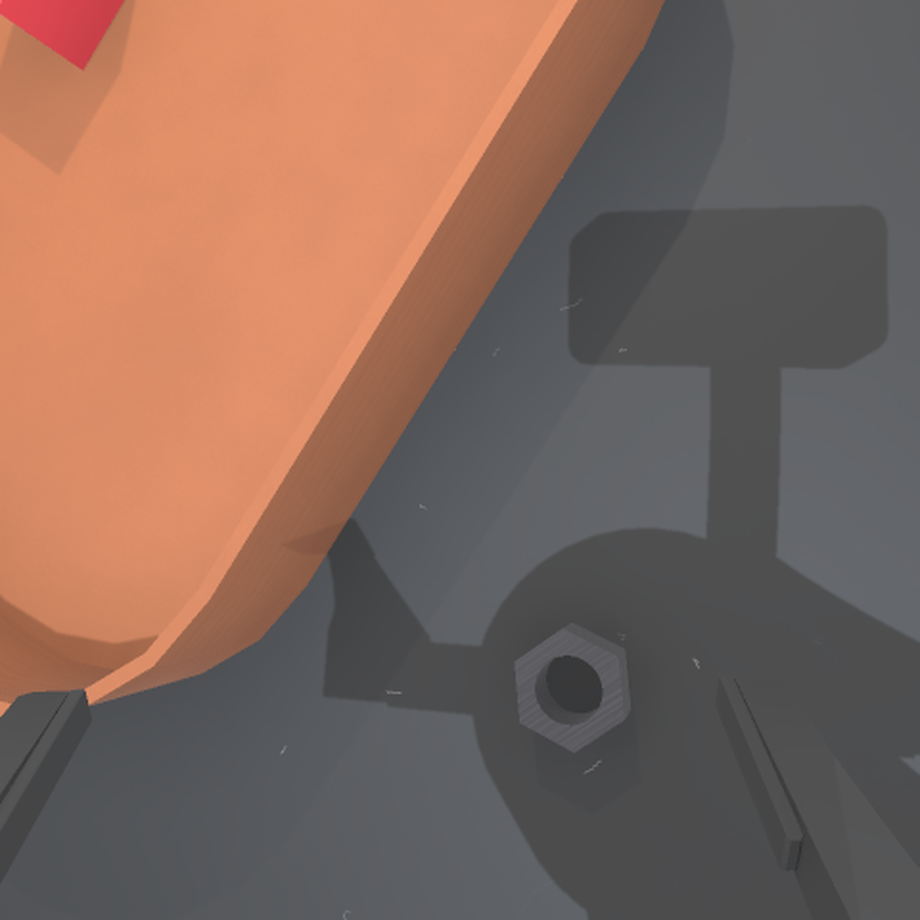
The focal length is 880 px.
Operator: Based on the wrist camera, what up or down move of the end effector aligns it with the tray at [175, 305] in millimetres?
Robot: Roughly 19 millimeters up.
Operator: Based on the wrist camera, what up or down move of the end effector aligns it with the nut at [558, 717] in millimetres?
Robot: Roughly 62 millimeters down.
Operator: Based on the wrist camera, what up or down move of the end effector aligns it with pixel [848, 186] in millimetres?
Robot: Roughly 58 millimeters up.
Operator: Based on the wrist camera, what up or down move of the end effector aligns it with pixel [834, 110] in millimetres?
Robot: Roughly 75 millimeters up.
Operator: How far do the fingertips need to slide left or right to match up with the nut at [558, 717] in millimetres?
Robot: Roughly 32 millimeters right.
